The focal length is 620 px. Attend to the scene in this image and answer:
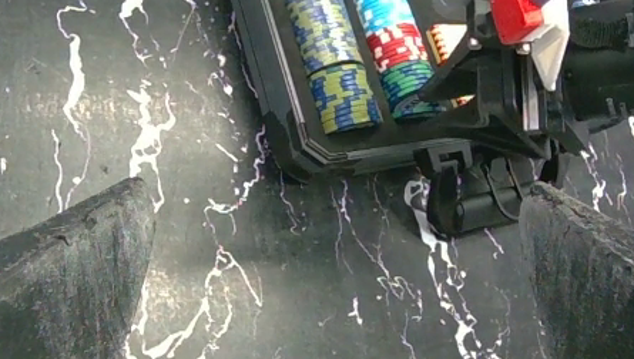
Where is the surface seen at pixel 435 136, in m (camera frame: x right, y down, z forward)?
(0.076, -0.028, 0.389)

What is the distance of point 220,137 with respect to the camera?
1.279 feet

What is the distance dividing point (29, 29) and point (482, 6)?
0.885ft

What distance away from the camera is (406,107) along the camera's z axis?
388 millimetres

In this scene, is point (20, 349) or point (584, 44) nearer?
point (20, 349)

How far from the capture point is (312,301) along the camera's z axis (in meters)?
0.381

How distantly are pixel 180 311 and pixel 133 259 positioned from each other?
0.217 meters

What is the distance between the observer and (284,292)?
37.5cm

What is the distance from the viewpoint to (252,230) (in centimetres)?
37.9

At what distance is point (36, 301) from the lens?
9.7 cm

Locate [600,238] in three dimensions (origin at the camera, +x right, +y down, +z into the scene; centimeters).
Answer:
(4.8, 1.0, 10.4)

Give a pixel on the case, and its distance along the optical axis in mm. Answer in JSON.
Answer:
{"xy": [322, 151], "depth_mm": 357}

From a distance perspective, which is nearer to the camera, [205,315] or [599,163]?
[205,315]

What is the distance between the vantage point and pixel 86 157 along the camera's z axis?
1.151ft

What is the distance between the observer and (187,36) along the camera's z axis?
40.4cm

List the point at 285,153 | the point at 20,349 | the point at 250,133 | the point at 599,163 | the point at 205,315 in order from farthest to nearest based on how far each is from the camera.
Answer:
the point at 599,163, the point at 250,133, the point at 285,153, the point at 205,315, the point at 20,349

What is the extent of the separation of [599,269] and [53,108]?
0.321m

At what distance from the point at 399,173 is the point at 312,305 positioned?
0.118 metres
